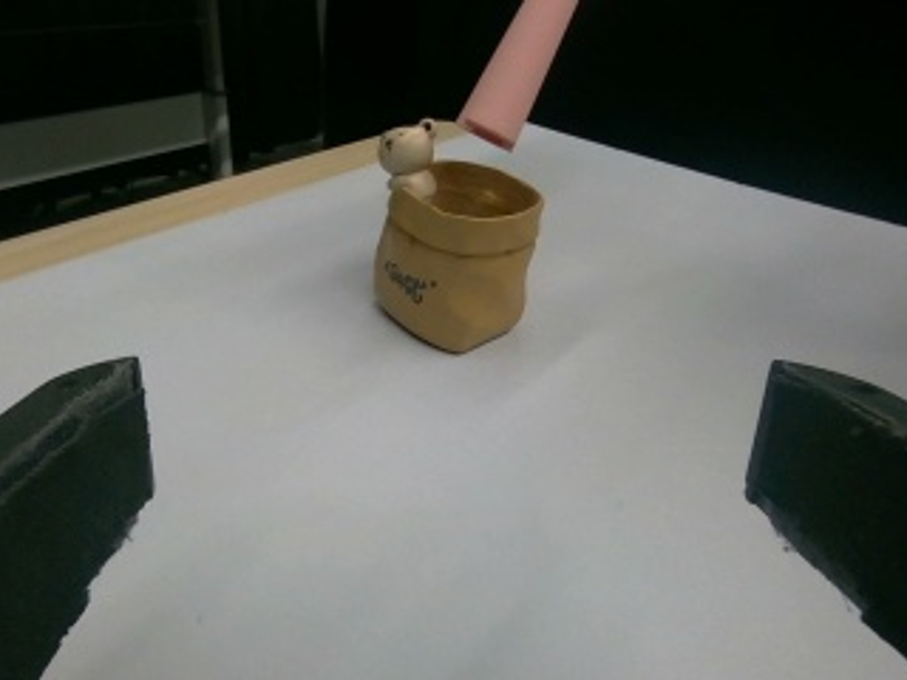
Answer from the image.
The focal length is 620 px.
Operator: I need to know whether the small tan pot near (x=457, y=233) is narrow enough for fingers that open to 4 inches. Is it?
Robot: Yes
Operator: To get to the pink handle, does the small tan pot near (x=457, y=233) need to travel up or down in the frame?
Robot: up
